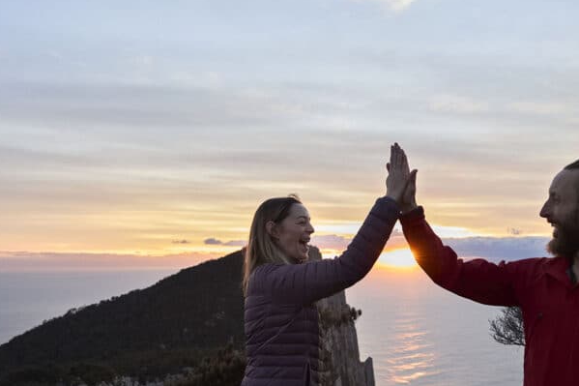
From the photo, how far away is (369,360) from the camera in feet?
120

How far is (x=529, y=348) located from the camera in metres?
2.67

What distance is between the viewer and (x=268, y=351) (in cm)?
320

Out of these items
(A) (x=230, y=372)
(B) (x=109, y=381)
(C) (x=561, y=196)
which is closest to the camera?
(C) (x=561, y=196)

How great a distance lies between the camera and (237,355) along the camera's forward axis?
12.5 m

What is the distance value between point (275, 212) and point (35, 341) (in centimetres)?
5011

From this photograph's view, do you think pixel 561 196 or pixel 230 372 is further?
pixel 230 372

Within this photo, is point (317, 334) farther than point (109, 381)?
No

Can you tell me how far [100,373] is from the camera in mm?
26275

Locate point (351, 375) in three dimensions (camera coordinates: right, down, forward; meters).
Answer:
(3.07, 9.08, 32.13)

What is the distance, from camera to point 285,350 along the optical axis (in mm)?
3181

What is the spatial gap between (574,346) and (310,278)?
115 centimetres

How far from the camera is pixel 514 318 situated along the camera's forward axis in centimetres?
1894

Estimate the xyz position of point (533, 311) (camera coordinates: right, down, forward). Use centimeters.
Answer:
(102, 50, 269)

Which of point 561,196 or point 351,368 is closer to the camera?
point 561,196

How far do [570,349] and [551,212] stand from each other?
563 millimetres

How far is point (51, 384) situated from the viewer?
25.1 metres

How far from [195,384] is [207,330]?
30.7 metres

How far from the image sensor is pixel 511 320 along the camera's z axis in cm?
1852

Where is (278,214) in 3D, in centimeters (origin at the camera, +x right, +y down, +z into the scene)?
(-5, 11, 339)

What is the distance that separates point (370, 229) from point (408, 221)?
0.85ft

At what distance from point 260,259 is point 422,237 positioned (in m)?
0.84

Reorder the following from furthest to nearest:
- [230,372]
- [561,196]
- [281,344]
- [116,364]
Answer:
1. [116,364]
2. [230,372]
3. [281,344]
4. [561,196]
